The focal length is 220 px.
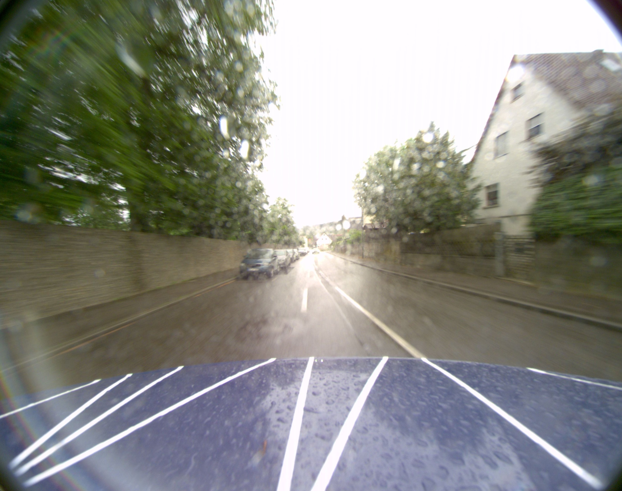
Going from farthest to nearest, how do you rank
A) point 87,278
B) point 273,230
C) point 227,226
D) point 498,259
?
1. point 273,230
2. point 227,226
3. point 498,259
4. point 87,278

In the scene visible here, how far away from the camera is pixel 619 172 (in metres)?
5.19

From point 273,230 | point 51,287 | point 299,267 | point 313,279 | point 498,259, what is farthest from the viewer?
point 273,230

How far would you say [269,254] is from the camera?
45.0ft

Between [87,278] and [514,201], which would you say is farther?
[514,201]

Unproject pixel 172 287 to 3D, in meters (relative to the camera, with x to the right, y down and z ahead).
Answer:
(-5.97, 1.70, 9.35)

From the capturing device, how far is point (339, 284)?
9.62 meters

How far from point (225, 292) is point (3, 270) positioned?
204 inches

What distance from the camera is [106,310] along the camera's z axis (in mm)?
6070

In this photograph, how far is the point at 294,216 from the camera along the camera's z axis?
44057mm

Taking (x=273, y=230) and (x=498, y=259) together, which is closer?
(x=498, y=259)

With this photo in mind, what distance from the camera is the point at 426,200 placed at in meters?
11.7

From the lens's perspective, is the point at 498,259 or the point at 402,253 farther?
the point at 402,253

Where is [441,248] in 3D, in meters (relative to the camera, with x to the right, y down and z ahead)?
(6.67, 0.04, 11.27)

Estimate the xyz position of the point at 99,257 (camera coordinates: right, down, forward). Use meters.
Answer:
(-6.24, 0.28, 6.40)

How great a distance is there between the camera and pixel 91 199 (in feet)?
20.4

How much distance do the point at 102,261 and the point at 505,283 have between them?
516 inches

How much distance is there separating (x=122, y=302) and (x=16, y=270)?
107 inches

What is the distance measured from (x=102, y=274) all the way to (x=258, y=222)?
14895 millimetres

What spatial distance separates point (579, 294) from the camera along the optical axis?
5676mm

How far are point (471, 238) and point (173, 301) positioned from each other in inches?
461

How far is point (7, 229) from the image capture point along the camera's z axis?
14.8 ft

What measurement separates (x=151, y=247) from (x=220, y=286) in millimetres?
2966
